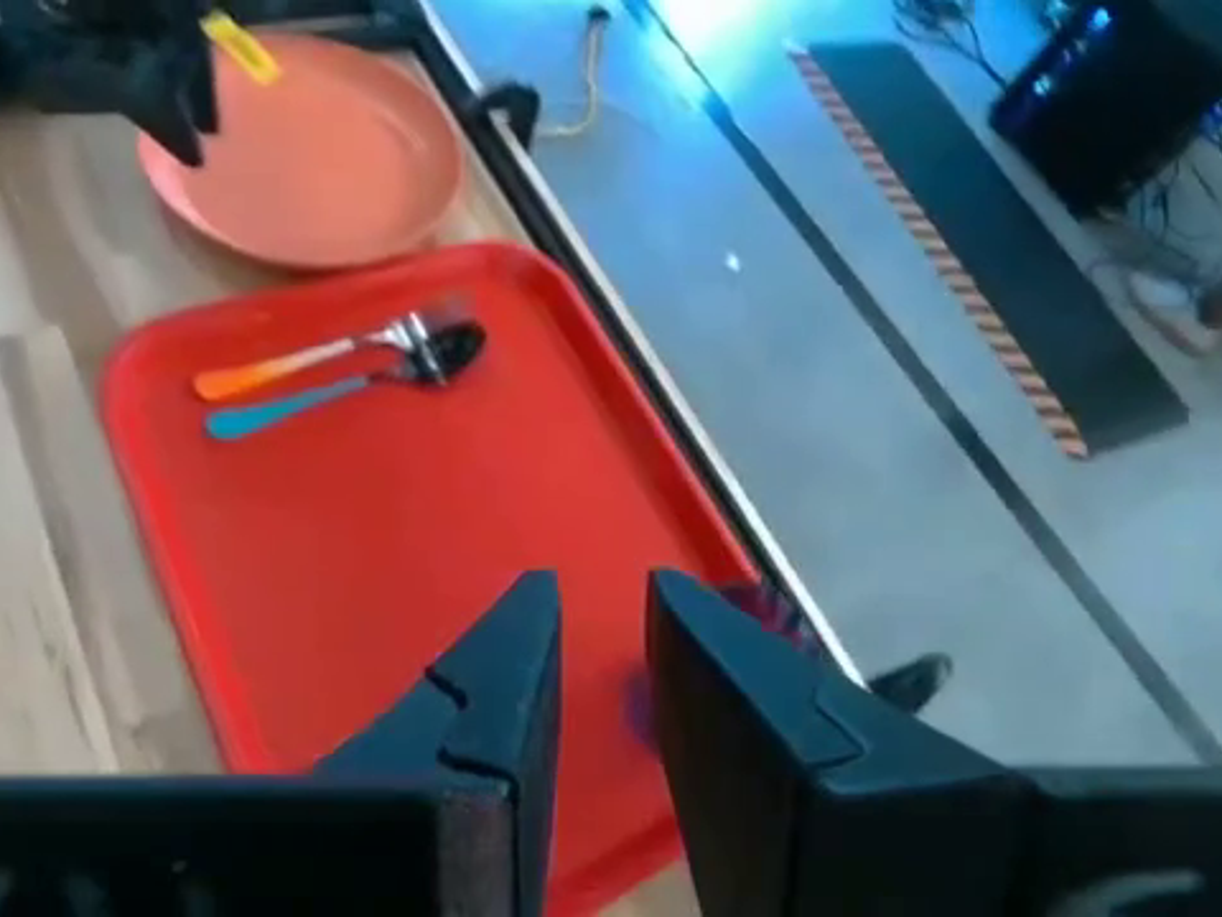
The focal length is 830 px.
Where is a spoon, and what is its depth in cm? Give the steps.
Pixel: (428, 368)
Edges: (218, 439), (483, 342)
Apparent size = √((483 - 218)² + (439 - 342)²) = 282 px
Physical size ≈ 19.9 cm
Depth = focal length × physical size / apparent size = 830 × 19.9 / 282 = 58.6 cm
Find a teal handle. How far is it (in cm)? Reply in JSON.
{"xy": [238, 421], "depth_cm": 55.4}
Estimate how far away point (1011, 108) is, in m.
2.614
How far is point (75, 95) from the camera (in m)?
0.395
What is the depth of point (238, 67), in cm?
69.5
